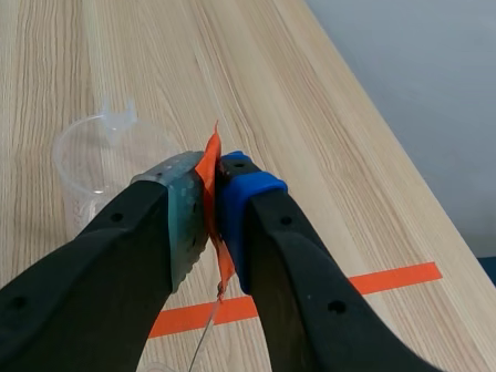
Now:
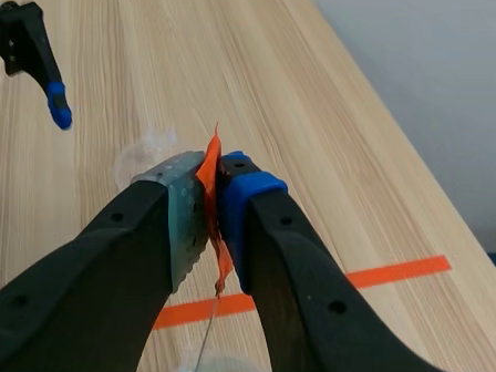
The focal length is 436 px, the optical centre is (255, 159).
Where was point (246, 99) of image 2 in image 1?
[219, 81]
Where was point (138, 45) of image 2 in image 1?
[99, 15]
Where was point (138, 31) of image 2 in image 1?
out of view
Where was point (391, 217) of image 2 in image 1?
[377, 218]
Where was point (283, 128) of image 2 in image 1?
[260, 115]
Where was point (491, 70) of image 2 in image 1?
[474, 68]
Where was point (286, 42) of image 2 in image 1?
[264, 24]
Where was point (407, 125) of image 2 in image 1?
[385, 122]
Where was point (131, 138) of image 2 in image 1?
[83, 117]
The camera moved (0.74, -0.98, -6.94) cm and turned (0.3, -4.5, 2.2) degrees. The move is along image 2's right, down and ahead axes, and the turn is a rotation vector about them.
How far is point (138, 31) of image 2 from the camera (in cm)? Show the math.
Same point in image 1: out of view, so can't triangulate
Depth ≈ 70.9 cm
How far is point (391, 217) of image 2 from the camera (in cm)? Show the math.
Same point in image 1: (377, 218)
Lens distortion: small
Without the rotation = (377, 218) rotated by (-0.3, 4.5, -2.2) degrees = (417, 216)
Shift in x = 417 - 391 = 26 px
Pixels from centre = 417 - 255 = 162 px
Depth = (focal length * move right - pixels from centre * move ahead) / shift = (436 * 0.74 - 162 * (-6.94)) / 26 = (322.64 - (-1124.28)) / 26 = 1446.92 / 26 = 55.7 cm
